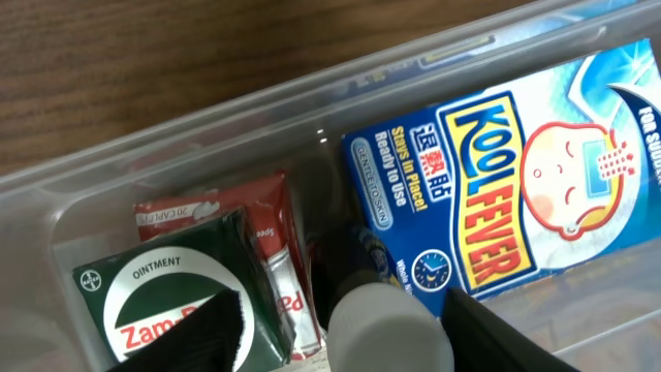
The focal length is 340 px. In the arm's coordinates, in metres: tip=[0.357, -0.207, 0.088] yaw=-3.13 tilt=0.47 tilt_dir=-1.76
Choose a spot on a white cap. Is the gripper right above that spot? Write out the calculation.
White cap: pixel (386, 334)
Where the gripper would land: (329, 305)
Gap right in the picture ≈ 0.009 m
Gap up in the picture ≈ 0.003 m
Picture right, in the arm's axes = (cos(yaw), sin(yaw)) = (cos(-3.13), sin(-3.13)) = (-1.000, -0.012)
Picture up, in the arm's axes = (-sin(yaw), cos(yaw)) = (0.012, -1.000)
Move = gap right × picture right + gap up × picture up = 0.009 × (-1.000, -0.012) + 0.003 × (0.012, -1.000) = (-0.009, -0.003) m
Target = tip + move = (0.357, -0.207) + (-0.009, -0.003) = (0.348, -0.210) m
Distance to move = √((-0.009)² + (-0.003)²) = 0.009 m
Lined up (within 0.02 m)? 0.009 < 0.02, so yes
